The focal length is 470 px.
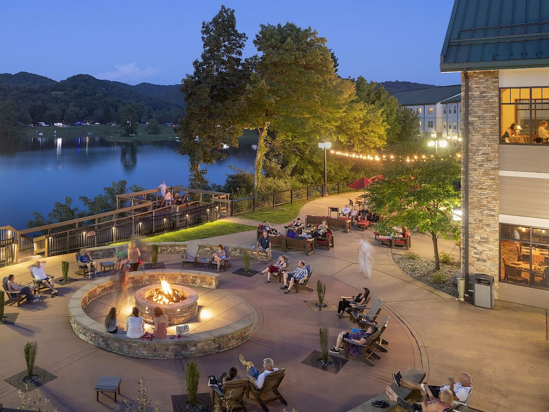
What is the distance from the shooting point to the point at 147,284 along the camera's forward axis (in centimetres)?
1619

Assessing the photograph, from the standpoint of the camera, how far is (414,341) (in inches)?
466

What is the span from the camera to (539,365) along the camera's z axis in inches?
419

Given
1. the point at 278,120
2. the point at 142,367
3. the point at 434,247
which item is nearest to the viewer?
the point at 142,367

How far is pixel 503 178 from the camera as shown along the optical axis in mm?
14680

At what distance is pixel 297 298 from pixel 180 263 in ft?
19.5

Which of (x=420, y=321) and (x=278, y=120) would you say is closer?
(x=420, y=321)

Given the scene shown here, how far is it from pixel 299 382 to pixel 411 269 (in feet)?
32.7

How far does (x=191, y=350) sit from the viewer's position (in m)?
10.8

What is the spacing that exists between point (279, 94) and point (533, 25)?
70.4 ft

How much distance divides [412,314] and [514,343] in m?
2.76

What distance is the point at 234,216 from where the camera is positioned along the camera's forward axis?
29.0 meters

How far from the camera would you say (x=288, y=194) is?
34.1 meters

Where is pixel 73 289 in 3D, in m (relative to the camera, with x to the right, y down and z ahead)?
(-6.60, 2.73, 15.41)

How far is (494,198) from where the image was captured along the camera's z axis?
14.7 m

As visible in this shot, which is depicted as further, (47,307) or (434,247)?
(434,247)

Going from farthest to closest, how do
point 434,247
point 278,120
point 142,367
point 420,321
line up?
point 278,120 → point 434,247 → point 420,321 → point 142,367

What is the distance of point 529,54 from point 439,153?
6636mm

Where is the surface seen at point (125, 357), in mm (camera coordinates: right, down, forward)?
(-3426, 3468, 10766)

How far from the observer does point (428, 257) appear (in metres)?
20.2

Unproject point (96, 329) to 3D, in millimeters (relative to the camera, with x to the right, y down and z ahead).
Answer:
(-4245, 2944, 11211)

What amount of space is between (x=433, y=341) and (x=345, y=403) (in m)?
3.94

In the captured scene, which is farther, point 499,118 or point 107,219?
point 107,219
